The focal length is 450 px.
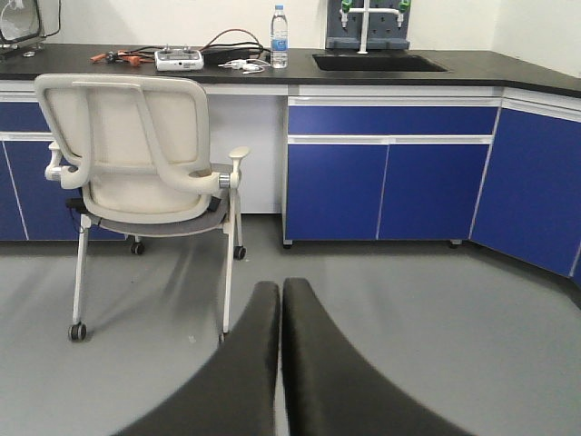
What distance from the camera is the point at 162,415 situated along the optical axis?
0.063m

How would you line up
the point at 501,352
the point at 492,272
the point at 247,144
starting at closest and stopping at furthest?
the point at 501,352
the point at 492,272
the point at 247,144

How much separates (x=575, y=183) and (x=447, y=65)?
672 millimetres

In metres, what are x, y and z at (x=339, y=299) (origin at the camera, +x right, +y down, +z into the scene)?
(0.220, 0.377, 1.672)

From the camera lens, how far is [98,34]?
84.59 inches

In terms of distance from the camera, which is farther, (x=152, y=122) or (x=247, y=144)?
(x=247, y=144)

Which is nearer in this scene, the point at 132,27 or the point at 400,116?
the point at 400,116

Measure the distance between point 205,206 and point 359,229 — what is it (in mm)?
800

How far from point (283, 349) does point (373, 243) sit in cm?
196.7

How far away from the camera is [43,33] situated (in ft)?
6.534

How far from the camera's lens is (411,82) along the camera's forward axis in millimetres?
1608

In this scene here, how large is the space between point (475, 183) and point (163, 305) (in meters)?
1.292

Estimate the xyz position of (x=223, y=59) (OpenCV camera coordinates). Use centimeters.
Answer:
(-21.9, -54.1, 175.8)

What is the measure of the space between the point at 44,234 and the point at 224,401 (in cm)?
202.5

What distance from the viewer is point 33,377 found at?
1.330 m

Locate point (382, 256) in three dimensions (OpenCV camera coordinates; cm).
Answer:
(44.2, 25.2, 193.1)

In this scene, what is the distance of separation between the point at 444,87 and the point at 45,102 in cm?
129.0

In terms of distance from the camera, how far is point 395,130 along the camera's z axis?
1694 millimetres

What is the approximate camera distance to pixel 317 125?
1678 millimetres

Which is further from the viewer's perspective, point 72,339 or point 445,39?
point 445,39

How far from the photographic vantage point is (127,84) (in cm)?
104.8

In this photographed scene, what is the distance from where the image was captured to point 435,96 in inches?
64.64

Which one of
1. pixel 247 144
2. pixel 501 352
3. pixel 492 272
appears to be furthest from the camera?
pixel 247 144
